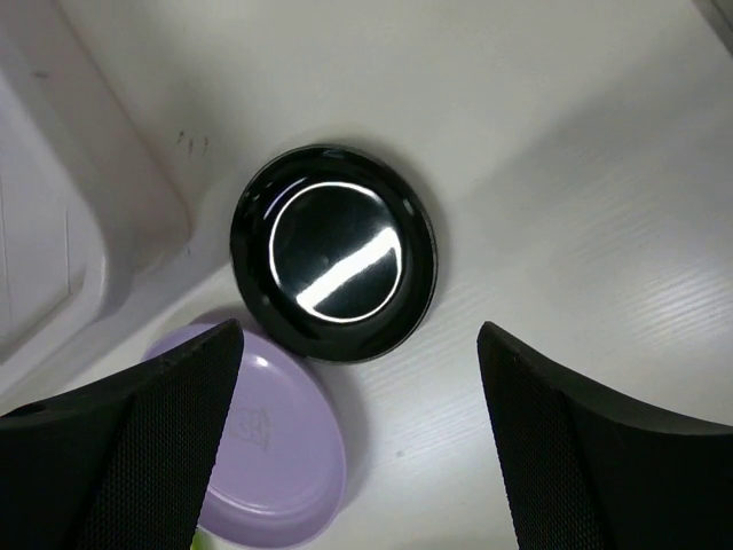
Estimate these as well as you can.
Seen from the camera, the black plate near column 333, row 252 lies at a depth of thirty-one centimetres.
From the viewpoint of this photo, pixel column 143, row 311 is thirty-eight centimetres away.
Of pixel column 141, row 269 and pixel column 179, row 205, nearest the camera position is pixel column 141, row 269.
